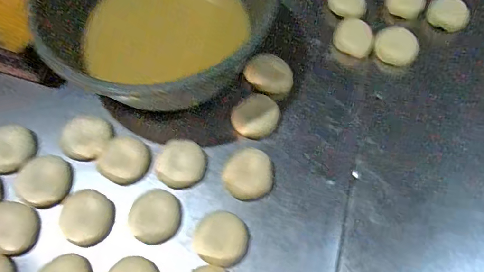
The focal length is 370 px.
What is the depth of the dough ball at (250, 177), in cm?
46.1
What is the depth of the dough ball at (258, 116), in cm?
49.7
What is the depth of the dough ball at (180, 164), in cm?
46.5
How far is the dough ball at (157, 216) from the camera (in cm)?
43.6
